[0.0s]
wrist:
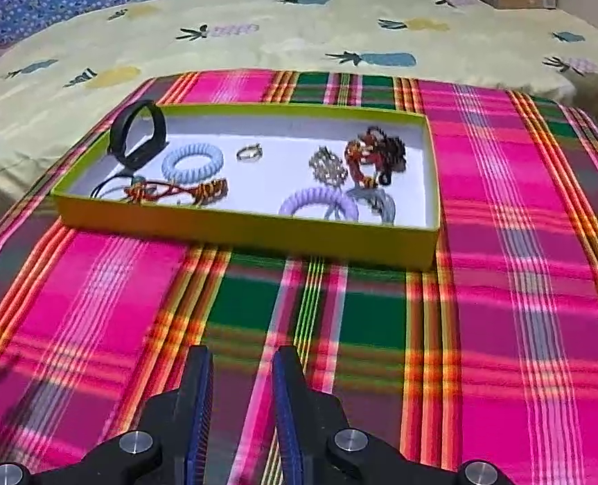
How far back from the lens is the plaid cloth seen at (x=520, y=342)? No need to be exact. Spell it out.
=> twenty-two centimetres
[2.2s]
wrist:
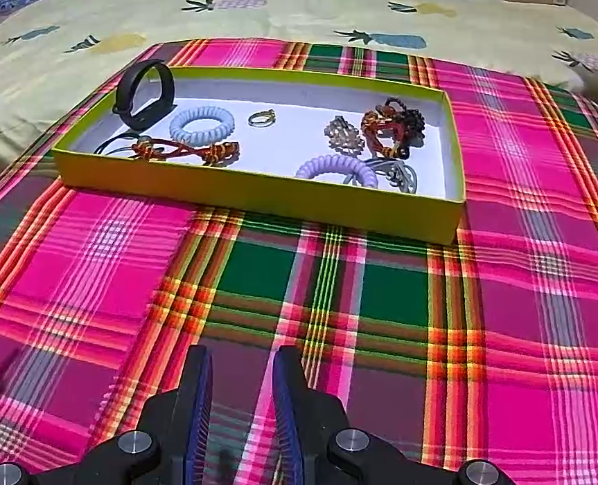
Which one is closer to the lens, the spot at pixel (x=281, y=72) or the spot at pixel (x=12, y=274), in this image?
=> the spot at pixel (x=12, y=274)
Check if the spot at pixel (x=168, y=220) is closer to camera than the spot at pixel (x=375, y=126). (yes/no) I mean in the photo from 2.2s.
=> yes
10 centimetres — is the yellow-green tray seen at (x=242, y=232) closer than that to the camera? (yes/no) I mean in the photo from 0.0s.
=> no
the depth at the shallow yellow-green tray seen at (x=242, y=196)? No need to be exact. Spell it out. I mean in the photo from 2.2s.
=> twenty-five centimetres
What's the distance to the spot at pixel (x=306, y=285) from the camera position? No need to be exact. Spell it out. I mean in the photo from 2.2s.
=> twenty-three centimetres
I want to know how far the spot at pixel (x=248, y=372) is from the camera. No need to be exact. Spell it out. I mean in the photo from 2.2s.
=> nineteen centimetres
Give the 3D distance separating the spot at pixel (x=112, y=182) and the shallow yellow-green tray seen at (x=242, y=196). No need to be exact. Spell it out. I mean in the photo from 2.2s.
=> nine centimetres
